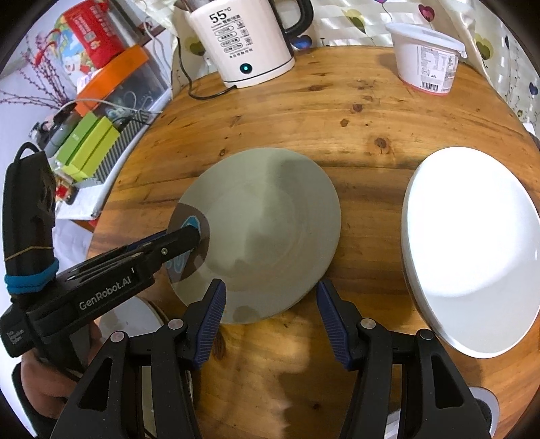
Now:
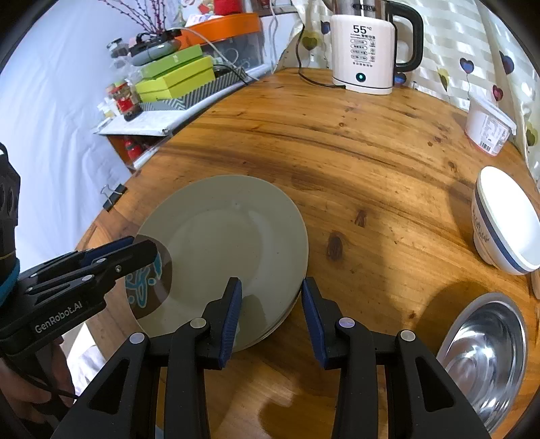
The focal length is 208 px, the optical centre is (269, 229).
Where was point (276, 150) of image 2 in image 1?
[160, 226]
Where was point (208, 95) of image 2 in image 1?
[118, 156]
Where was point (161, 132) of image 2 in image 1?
[91, 217]
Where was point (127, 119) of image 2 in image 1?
[68, 203]
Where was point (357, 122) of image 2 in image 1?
[242, 138]
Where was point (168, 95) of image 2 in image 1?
[85, 174]
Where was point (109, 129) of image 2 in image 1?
[61, 214]
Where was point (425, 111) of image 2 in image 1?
[339, 71]
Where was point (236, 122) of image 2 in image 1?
[133, 193]
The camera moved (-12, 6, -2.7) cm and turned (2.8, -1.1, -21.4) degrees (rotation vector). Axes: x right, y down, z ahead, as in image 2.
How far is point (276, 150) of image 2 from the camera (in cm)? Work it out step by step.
Same point in image 1: (160, 226)
Lens distortion: too large to triangulate
Depth by eye ≈ 24.4 cm
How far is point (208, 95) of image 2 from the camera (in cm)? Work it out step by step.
Same point in image 1: (118, 156)
Lens distortion: too large to triangulate
Depth by eye ≈ 42.8 cm
